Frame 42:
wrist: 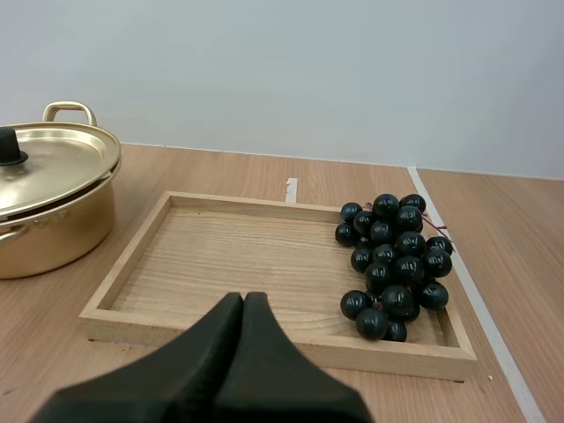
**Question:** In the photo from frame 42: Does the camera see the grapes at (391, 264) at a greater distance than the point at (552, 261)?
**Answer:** No

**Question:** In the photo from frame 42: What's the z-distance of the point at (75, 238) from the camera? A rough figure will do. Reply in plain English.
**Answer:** From the look of it, the point at (75, 238) is 28 centimeters from the camera.

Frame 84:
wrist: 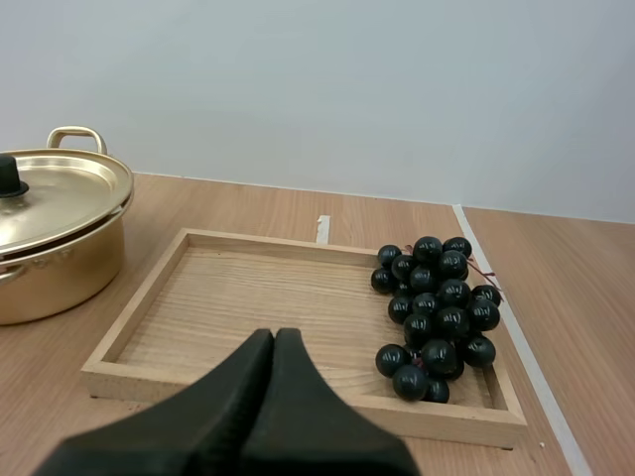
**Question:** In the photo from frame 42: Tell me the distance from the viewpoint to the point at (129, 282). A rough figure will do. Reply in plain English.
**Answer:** The point at (129, 282) sits 27 centimeters from the camera.

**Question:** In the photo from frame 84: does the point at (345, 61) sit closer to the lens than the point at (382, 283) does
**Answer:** No

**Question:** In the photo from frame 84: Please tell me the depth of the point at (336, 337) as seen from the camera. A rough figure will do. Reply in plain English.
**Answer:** The distance between the lens and the point at (336, 337) is 28 centimeters.

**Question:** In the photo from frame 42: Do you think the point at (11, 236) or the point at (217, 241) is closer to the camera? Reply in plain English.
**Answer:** Of the point at (11, 236) and the point at (217, 241), nearest the camera position is the point at (11, 236).

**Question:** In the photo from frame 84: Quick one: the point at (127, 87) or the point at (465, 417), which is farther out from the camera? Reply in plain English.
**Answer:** Between the point at (465, 417) and the point at (127, 87), the more distant from the lens is the point at (127, 87).

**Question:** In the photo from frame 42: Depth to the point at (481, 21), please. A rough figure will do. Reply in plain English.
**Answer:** The estimated depth of the point at (481, 21) from the camera is 37 centimeters.

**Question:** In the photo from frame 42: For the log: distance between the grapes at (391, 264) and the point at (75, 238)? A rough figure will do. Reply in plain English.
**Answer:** The distance of the grapes at (391, 264) from the point at (75, 238) is about 26 centimeters.

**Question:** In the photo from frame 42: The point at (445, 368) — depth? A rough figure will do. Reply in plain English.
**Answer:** From where the picture was taken, the point at (445, 368) is about 22 centimeters away.

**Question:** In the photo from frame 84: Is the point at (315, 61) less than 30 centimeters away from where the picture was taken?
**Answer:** No

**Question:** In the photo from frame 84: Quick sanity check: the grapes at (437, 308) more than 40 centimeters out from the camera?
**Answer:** No

